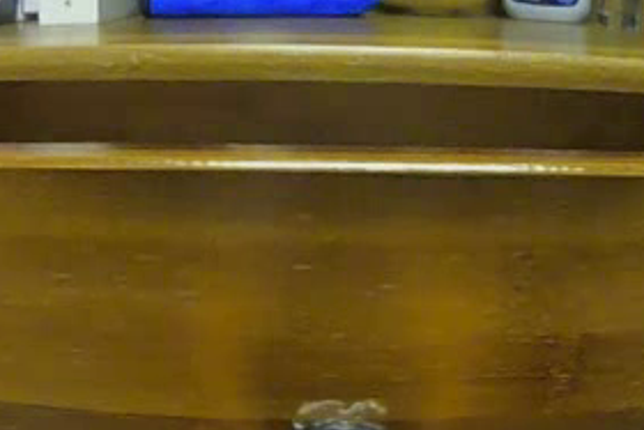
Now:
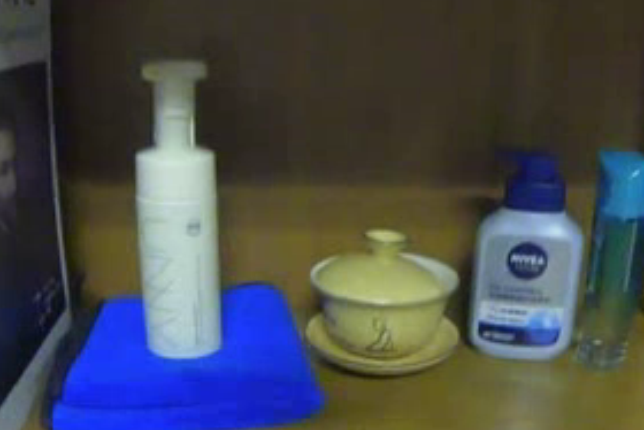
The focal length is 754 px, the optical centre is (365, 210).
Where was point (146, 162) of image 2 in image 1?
out of view
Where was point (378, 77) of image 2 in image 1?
out of view
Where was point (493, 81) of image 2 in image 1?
out of view
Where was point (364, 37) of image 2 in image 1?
out of view
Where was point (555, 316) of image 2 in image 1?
out of view
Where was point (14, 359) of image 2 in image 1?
out of view
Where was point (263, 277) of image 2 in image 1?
out of view
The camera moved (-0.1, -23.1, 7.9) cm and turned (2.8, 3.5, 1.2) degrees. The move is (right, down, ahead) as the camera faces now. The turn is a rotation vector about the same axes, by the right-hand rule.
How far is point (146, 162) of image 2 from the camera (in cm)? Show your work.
In image 1: out of view, so can't triangulate
Estimated depth: about 37.8 cm
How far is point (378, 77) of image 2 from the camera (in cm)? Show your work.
In image 1: out of view, so can't triangulate
Estimated depth: about 47.8 cm
